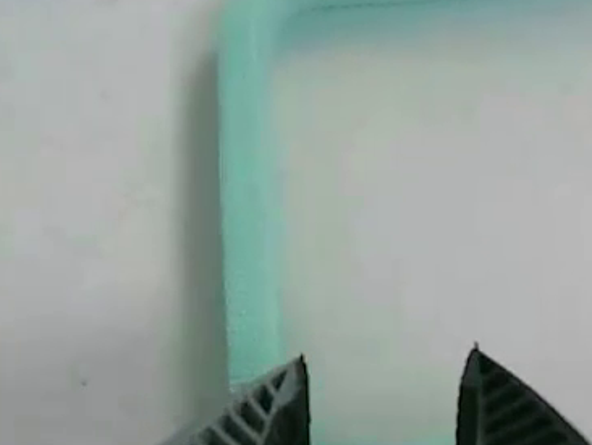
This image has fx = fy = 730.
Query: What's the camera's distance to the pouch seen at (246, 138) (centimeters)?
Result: Somewhere near 18.2 centimeters.
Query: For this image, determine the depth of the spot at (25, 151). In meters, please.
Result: Close to 0.188 meters.
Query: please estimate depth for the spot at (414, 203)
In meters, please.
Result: Estimated at 0.179 meters.
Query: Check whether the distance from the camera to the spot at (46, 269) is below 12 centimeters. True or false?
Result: false
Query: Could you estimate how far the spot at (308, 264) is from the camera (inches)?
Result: The camera is 7.0 inches from the spot at (308, 264).
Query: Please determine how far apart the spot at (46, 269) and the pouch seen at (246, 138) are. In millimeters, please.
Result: That's roughly 57 millimeters.
